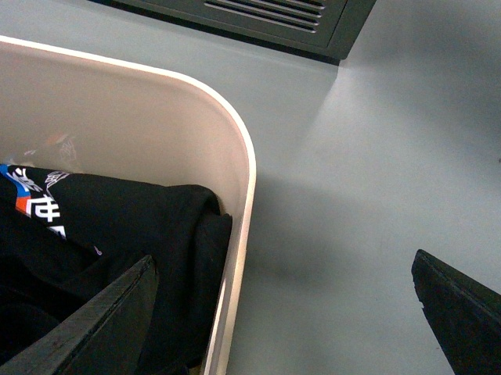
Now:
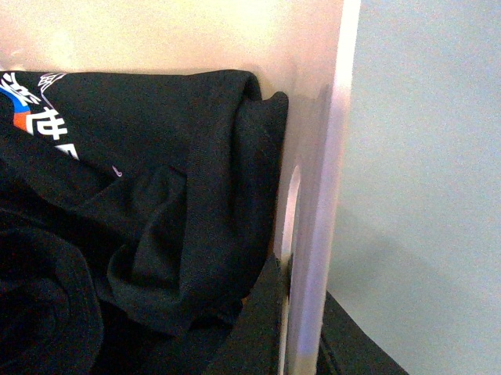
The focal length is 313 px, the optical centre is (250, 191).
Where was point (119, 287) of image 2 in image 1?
out of view
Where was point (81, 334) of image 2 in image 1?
out of view
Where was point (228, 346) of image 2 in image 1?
on the gripper
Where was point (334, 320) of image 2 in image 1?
on the gripper
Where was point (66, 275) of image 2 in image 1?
out of view
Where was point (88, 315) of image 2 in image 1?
out of view
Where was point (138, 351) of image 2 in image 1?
out of view
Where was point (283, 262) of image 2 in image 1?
on the gripper
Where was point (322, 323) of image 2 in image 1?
on the gripper
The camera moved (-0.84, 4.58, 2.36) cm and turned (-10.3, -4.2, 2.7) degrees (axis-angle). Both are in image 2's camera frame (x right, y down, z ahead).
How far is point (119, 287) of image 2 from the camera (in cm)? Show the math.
Same point in image 1: out of view, so can't triangulate
Depth by eye ≈ 16.4 cm
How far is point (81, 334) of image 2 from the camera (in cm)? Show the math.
Same point in image 1: out of view, so can't triangulate
Depth by eye ≈ 18.4 cm
